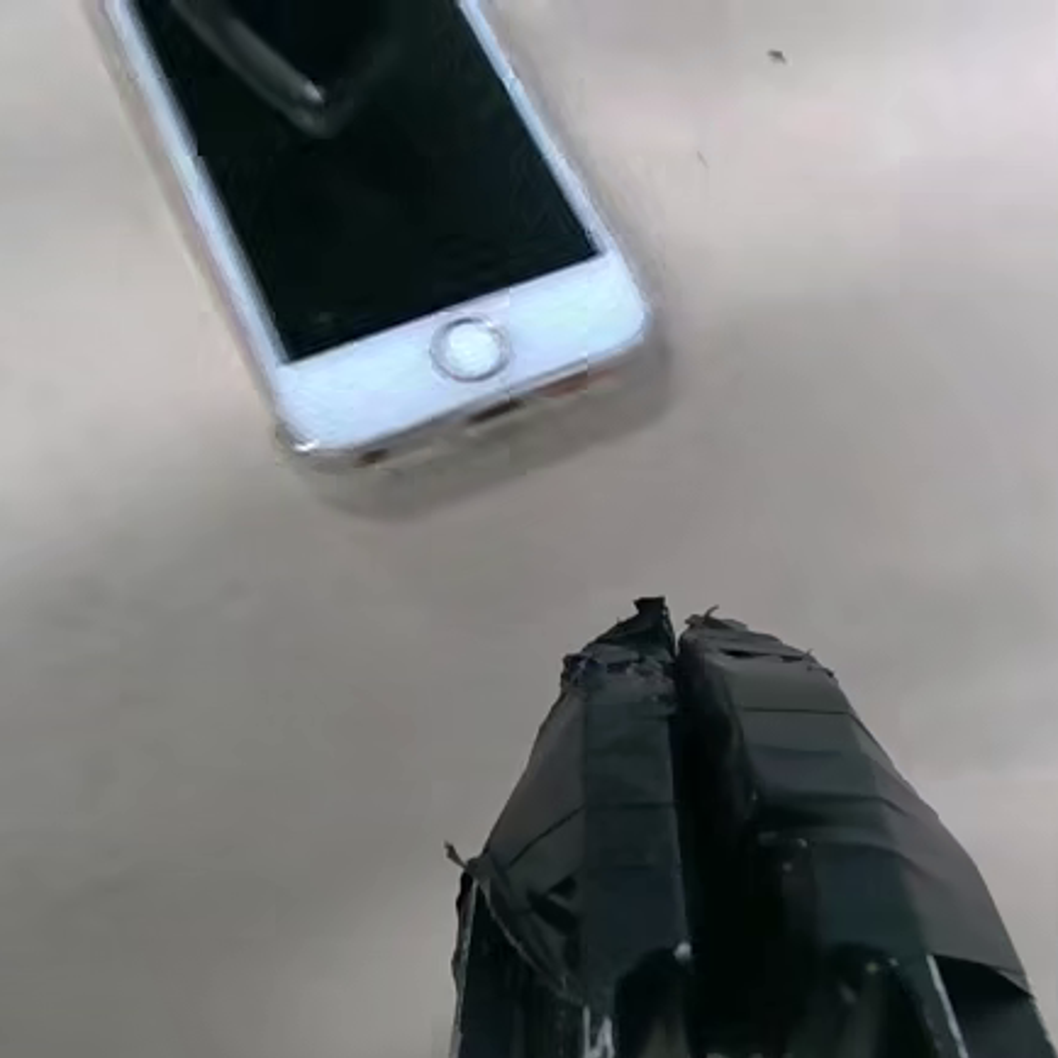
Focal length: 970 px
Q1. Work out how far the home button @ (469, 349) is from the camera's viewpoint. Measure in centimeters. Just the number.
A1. 13.5

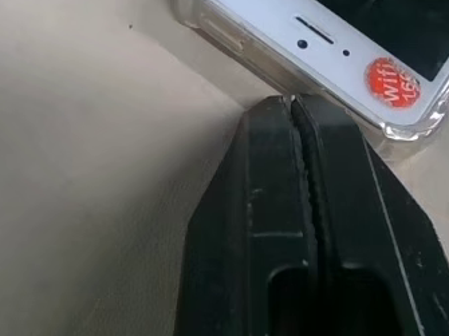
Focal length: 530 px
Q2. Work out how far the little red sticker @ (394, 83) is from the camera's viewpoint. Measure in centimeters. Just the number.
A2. 10.5

